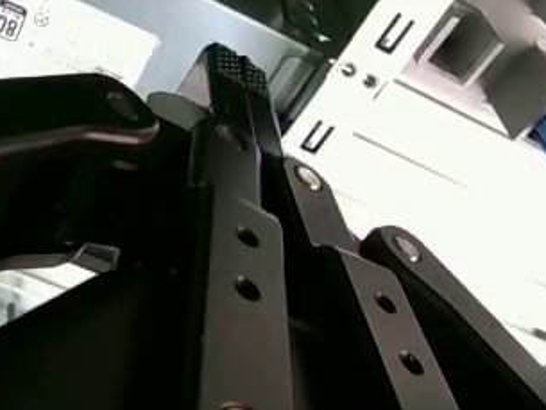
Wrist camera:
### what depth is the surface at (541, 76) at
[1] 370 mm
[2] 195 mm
[1]

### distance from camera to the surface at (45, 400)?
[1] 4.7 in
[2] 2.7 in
[2]

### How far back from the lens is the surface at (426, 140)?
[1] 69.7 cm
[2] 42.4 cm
[2]

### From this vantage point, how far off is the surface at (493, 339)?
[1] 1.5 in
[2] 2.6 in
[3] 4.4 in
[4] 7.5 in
[3]

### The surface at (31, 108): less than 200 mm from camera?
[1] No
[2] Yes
[2]

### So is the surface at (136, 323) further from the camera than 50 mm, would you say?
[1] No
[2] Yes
[2]

